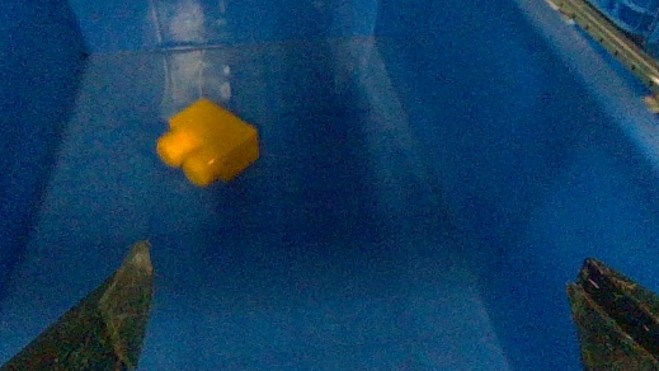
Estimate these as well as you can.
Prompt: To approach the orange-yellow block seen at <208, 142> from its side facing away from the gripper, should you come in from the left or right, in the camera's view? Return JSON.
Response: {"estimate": "left"}

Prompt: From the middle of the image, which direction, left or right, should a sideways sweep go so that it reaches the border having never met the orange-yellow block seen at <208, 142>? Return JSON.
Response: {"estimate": "right"}

